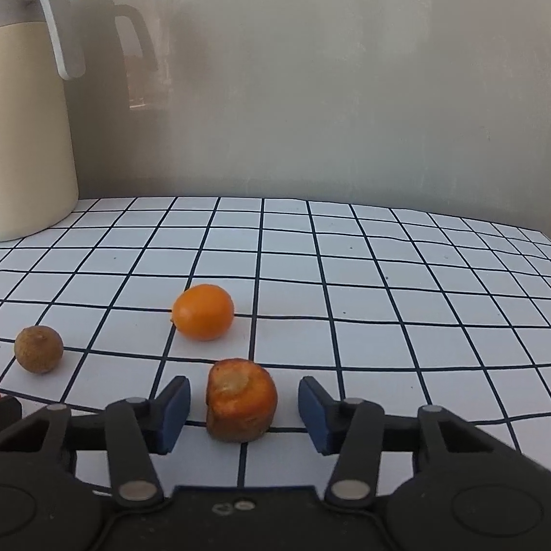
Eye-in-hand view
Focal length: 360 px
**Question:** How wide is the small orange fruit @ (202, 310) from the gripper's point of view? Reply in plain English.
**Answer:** To fit around the small orange fruit @ (202, 310), the fingers should spread 3.4 cm.

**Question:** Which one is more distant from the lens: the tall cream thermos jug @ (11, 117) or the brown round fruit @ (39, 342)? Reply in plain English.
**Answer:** Comparing the tall cream thermos jug @ (11, 117) with the brown round fruit @ (39, 342), the object at greater depth is the tall cream thermos jug.

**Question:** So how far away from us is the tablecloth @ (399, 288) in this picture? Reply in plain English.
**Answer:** In camera coordinates, the tablecloth @ (399, 288) has a depth of 24.9 cm.

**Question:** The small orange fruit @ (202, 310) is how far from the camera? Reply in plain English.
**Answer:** Relative to the camera, the small orange fruit @ (202, 310) sits at a depth of 18.9 cm.

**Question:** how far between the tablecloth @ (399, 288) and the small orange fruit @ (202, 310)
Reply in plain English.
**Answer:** The distance of the tablecloth @ (399, 288) from the small orange fruit @ (202, 310) is about 14.8 cm.

